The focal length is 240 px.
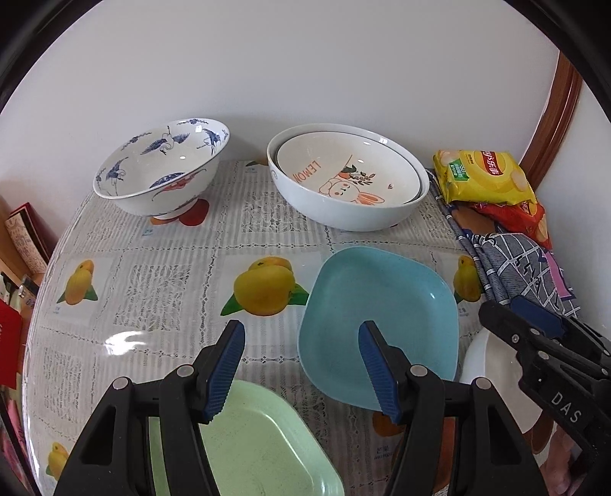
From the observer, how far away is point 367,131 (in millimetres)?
303

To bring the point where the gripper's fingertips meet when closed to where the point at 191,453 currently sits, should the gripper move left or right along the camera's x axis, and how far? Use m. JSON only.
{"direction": "left", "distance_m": 0.026}

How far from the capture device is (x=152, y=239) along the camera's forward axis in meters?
0.242

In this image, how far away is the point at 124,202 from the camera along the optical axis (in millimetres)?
180

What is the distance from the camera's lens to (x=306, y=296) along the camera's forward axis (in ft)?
0.712

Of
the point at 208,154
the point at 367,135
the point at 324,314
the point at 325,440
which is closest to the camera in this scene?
the point at 325,440

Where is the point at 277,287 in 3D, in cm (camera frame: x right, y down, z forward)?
(-2.3, 2.0, 21.6)

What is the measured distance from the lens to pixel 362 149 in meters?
0.312

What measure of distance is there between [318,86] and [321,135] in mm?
81

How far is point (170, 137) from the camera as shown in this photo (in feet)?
0.890

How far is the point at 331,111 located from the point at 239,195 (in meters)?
0.195

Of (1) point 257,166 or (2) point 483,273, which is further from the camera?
(1) point 257,166

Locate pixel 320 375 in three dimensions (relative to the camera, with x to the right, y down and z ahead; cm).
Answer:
(1.4, 8.3, 16.4)

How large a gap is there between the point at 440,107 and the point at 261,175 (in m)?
0.337

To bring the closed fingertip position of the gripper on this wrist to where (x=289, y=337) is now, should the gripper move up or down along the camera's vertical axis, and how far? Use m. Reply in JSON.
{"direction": "down", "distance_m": 0.027}

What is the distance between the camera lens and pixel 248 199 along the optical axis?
0.954 ft

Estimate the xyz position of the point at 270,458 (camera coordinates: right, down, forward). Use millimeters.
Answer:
(-23, 142, 130)

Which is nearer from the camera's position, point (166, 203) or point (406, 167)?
point (166, 203)

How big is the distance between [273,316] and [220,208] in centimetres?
15.7

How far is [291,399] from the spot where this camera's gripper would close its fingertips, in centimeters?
8.1

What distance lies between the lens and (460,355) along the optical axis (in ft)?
0.631

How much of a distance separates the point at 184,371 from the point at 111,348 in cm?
17.9

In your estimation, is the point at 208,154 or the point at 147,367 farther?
the point at 208,154

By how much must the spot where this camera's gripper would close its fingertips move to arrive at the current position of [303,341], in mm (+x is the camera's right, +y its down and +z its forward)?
(2, 22, 40)

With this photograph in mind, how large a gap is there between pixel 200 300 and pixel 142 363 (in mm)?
85

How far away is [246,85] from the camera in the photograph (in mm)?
257

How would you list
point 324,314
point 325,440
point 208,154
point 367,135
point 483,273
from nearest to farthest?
point 325,440 < point 324,314 < point 483,273 < point 208,154 < point 367,135
